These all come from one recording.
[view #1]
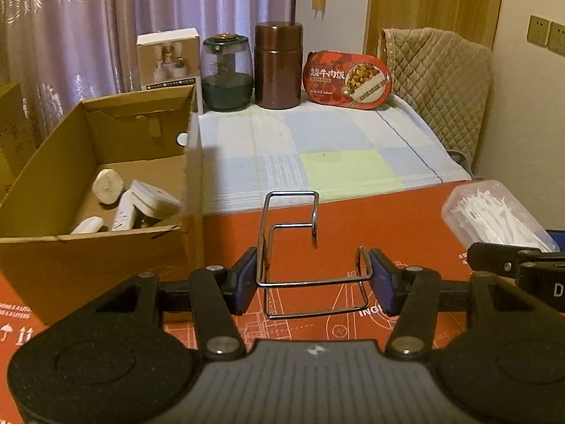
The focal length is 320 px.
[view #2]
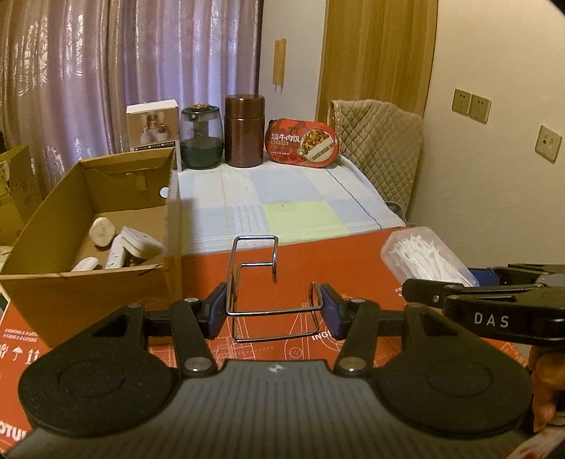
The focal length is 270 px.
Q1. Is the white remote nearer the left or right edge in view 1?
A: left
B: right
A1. A

